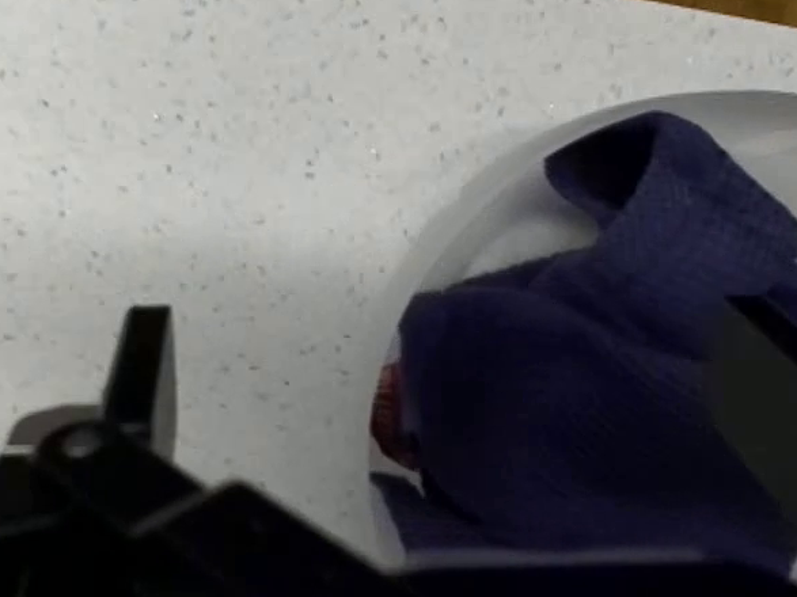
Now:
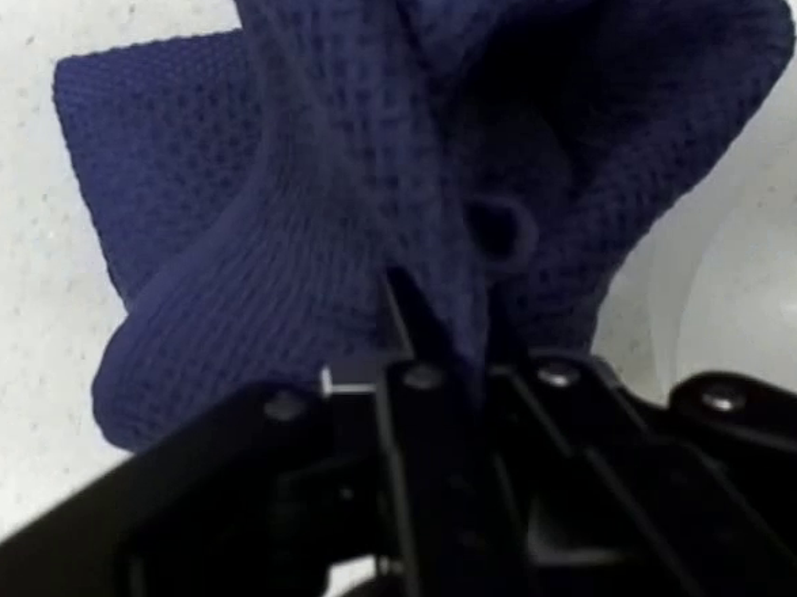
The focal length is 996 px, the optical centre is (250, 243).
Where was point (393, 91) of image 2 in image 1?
moved
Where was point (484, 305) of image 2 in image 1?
on the gripper
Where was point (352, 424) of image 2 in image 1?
on the gripper
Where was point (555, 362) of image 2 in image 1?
on the gripper
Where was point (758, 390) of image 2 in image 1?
on the gripper
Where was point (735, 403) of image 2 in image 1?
on the gripper
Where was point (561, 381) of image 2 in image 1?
on the gripper
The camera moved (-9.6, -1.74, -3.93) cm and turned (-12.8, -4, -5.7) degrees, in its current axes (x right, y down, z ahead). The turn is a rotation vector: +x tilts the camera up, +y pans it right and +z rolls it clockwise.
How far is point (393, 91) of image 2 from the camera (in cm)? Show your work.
Same point in image 1: it moved, so can't triangulate
Depth: about 13.7 cm
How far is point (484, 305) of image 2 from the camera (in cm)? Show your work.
Same point in image 1: it moves with the camera, so can't triangulate
Depth: about 14.5 cm
